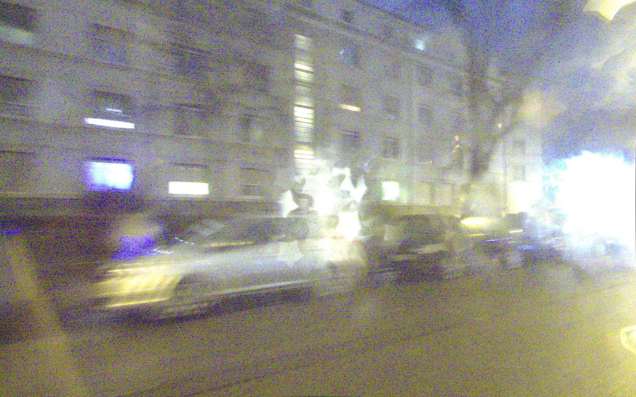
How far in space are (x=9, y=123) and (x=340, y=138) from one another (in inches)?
655

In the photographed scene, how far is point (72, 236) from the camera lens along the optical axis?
8680mm

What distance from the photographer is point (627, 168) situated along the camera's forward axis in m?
45.9

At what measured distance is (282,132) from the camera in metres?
19.8

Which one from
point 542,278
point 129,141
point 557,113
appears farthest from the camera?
point 129,141

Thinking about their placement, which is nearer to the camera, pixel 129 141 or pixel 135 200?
pixel 135 200

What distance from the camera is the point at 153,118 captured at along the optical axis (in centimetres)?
1624

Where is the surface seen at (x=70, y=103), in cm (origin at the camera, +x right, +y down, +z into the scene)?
(-1114, -418, 1451)

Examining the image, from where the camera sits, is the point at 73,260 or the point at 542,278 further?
the point at 73,260

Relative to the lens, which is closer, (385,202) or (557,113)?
(557,113)

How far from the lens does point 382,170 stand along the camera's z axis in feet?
77.9

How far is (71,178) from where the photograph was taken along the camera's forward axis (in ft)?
47.5

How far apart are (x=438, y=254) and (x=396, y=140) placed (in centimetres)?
1865

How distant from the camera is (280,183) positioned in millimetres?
19644

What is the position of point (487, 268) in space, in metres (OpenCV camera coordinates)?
(4.04, 1.58, 7.89)

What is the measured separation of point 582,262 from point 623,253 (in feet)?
11.7

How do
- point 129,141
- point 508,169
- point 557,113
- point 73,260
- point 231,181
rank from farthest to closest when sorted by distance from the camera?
point 508,169 → point 231,181 → point 129,141 → point 557,113 → point 73,260

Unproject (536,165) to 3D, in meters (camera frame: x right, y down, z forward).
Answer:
(25.50, -4.05, 38.49)

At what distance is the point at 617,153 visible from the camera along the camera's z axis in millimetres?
41367

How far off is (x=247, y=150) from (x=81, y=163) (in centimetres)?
776

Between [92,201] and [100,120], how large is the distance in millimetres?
5607

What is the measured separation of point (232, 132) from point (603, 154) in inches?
1830

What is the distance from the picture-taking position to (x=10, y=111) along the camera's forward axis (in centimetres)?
1364
